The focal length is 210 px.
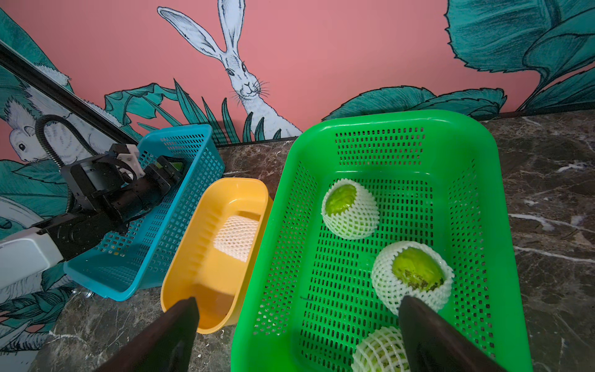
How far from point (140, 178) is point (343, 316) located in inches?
18.75

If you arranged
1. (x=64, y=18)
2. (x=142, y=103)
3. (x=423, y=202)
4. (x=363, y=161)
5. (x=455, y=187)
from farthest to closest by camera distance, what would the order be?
1. (x=142, y=103)
2. (x=64, y=18)
3. (x=363, y=161)
4. (x=423, y=202)
5. (x=455, y=187)

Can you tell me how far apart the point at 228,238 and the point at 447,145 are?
1.243 feet

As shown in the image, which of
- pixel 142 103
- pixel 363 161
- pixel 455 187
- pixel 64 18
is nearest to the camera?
pixel 455 187

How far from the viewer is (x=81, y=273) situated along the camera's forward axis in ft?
1.313

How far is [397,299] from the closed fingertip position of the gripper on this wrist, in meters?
0.186

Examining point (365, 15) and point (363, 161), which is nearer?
point (365, 15)

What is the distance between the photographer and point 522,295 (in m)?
0.244

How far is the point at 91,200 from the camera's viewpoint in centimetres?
34.8

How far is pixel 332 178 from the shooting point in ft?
1.323

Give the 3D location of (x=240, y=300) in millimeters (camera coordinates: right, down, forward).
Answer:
(-81, 152, 312)

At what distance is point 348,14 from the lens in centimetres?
30.3

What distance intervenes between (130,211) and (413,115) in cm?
51.8

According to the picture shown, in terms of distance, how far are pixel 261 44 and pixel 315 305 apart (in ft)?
1.359

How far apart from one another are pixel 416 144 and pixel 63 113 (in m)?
0.879

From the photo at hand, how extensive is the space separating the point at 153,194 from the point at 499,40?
2.130 feet

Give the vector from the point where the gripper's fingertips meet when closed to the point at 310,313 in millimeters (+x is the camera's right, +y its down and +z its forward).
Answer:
(24, 124, 223)

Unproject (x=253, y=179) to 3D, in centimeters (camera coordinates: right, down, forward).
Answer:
(-7.9, -2.0, 39.6)

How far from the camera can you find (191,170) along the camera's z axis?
0.412 meters

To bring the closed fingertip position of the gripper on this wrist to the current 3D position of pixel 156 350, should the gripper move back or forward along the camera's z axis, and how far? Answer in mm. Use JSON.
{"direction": "back", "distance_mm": 26}

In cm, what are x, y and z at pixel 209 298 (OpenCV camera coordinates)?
(-16.0, 18.7, 38.9)

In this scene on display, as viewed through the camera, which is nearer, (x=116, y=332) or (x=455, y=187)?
(x=455, y=187)

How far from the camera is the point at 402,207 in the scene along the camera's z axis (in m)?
0.336

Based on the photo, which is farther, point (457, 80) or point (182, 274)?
point (182, 274)

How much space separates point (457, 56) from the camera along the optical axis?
0.315m

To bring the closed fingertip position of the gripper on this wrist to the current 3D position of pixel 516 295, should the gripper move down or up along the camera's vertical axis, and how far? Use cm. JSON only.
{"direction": "down", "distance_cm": 3.1}

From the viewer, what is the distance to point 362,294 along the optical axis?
0.995 ft
